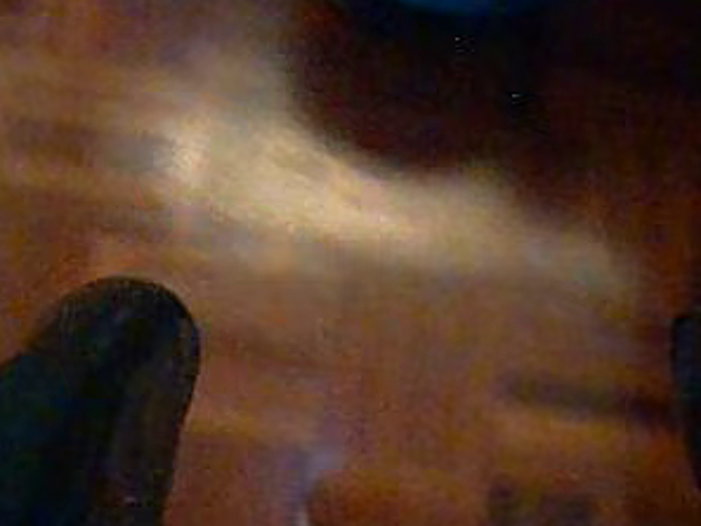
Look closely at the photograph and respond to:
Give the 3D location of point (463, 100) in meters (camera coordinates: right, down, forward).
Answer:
(0.078, -0.112, 0.648)

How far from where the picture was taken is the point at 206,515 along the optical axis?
0.627m

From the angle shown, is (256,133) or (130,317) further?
(256,133)

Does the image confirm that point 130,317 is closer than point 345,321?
Yes

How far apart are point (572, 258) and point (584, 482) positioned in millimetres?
149

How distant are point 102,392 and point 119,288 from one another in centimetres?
2.2

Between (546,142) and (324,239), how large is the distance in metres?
0.165

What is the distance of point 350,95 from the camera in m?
0.649

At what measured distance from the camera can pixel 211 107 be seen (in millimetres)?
648

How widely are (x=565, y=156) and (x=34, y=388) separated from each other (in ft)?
1.962

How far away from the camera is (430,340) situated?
0.631 metres

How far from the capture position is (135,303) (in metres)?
0.090

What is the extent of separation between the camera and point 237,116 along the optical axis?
0.647 meters

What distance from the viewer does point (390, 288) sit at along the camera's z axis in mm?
633

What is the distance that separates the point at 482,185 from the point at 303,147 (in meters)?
0.124

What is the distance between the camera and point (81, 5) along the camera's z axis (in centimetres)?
65.3

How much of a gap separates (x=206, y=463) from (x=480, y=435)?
18.2 cm

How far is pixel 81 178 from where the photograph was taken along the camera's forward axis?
642 mm

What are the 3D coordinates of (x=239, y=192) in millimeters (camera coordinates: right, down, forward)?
(-74, -47, 641)

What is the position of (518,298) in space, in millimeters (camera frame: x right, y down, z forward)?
(113, 24, 630)
